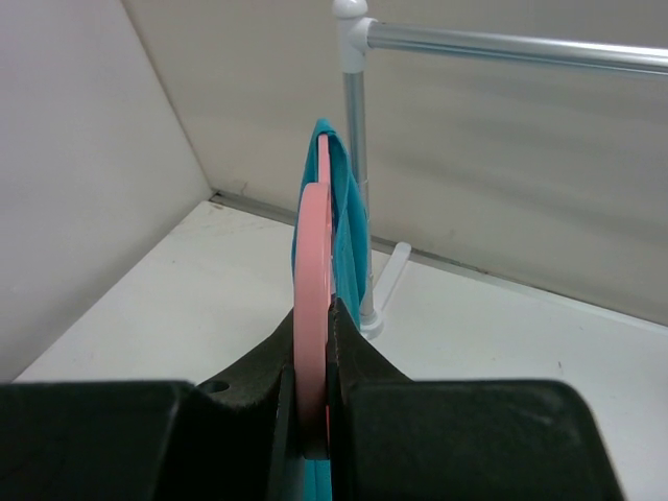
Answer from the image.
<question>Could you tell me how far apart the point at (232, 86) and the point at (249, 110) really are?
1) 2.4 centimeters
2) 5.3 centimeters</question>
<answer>2</answer>
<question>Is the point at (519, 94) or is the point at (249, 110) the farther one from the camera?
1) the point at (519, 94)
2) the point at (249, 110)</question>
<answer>2</answer>
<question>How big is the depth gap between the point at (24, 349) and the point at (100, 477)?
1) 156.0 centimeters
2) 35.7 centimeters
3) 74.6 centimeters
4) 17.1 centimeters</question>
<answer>3</answer>
